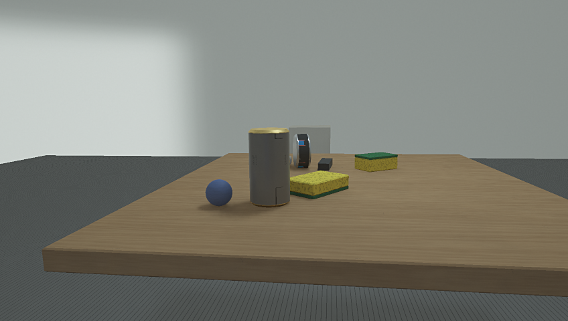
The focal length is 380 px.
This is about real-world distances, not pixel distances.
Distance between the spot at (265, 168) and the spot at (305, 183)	9.6 centimeters
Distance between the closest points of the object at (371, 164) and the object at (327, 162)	5.9 centimeters
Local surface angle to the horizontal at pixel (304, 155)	83°
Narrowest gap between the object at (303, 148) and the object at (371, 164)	10.8 centimeters
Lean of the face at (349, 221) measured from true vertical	90°
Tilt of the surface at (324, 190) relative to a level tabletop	88°
